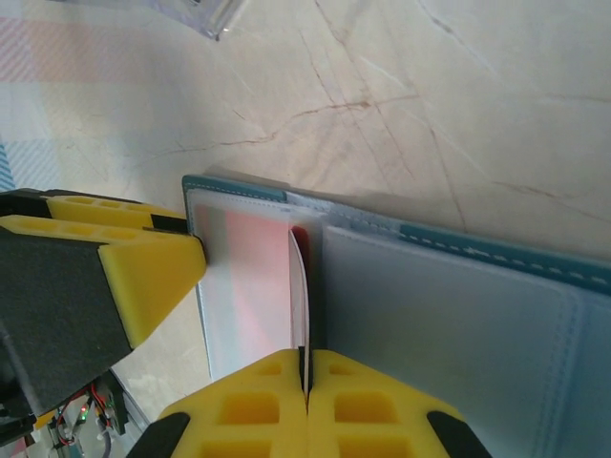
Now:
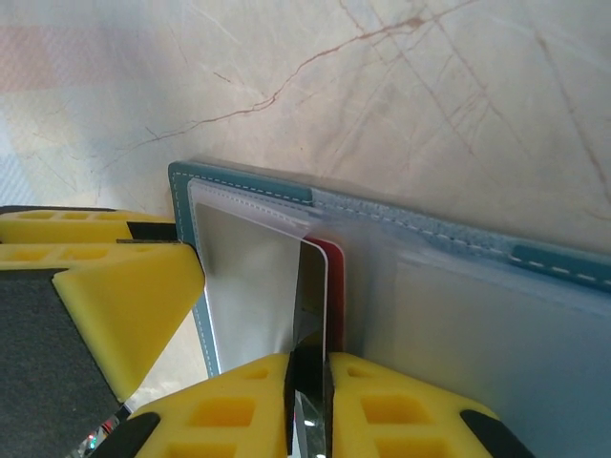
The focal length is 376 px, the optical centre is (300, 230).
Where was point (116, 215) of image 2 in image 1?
[142, 207]
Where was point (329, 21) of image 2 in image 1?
[313, 92]
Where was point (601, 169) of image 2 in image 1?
[462, 215]
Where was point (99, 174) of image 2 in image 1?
[130, 170]
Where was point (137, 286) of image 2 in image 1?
[156, 262]
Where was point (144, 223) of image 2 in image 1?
[164, 217]
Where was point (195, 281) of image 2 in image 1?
[199, 266]
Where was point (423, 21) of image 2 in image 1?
[369, 105]
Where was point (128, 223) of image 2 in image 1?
[151, 215]
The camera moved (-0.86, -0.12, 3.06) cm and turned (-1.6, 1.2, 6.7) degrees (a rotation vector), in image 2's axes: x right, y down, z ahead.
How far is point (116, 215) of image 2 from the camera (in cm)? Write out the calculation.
Same point in image 1: (142, 207)
Lens distortion: small
Corrected for the turn = (142, 207) rotated by (1.6, -1.2, -6.7) degrees = (130, 215)
Parallax in x = 130 - 116 = 14 px
Pixels from centre = 130 - 300 = -170 px
Depth = (focal length × move right - pixels from centre × move ahead) / parallax = (376 × (-0.86) - (-170) × 3.06) / 14 = (-323.36 - (-520.2)) / 14 = 196.84 / 14 = 14.1 cm
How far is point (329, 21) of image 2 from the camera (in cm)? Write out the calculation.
Same point in image 1: (313, 92)
Lens distortion: small
Corrected for the turn = (313, 92) rotated by (1.6, -1.2, -6.7) degrees = (288, 80)
Parallax in y = 80 - 21 = 59 px
Pixels from centre = 80 - 230 = -150 px
Depth = (focal length × move down - pixels from centre × move ahead) / parallax = (376 × (-0.12) - (-150) × 3.06) / 59 = (-45.12 - (-459)) / 59 = 413.88 / 59 = 7.0 cm
